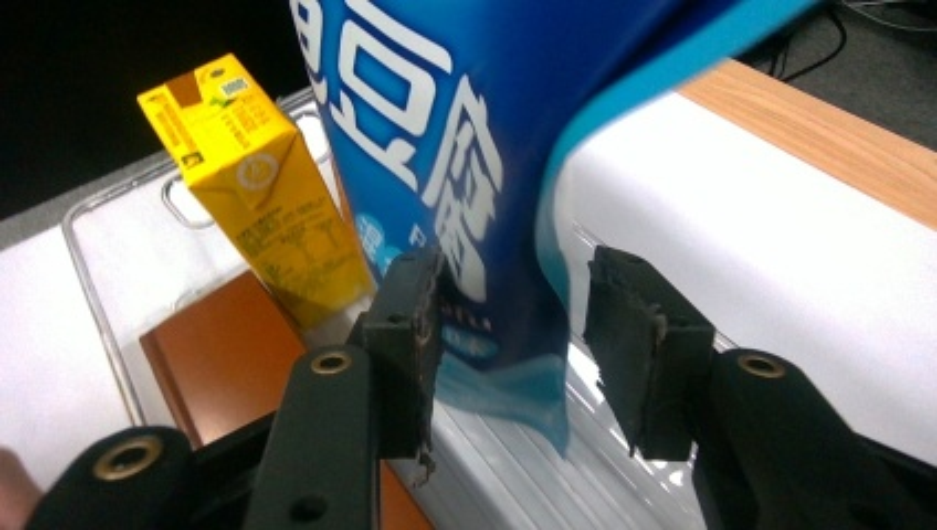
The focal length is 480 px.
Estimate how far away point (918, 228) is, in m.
0.252
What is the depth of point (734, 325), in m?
0.230
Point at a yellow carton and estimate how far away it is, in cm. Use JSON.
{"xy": [233, 140], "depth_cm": 16.3}
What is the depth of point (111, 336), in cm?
25.3
